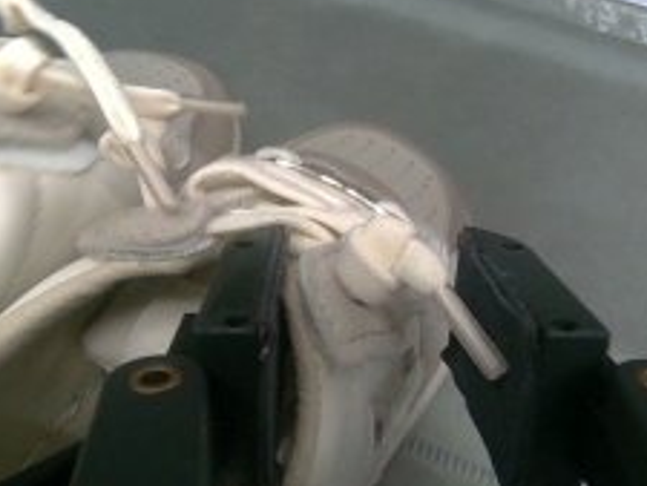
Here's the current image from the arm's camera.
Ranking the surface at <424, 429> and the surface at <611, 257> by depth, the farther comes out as the surface at <611, 257>.
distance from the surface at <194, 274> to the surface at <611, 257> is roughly 15.0 centimeters
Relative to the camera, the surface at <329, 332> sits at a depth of 8.7 centimeters.
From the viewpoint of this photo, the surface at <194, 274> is 9.6 centimeters away.
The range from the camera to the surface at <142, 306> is 9.5 centimeters.
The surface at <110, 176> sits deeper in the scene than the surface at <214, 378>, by 2.6 centimeters.
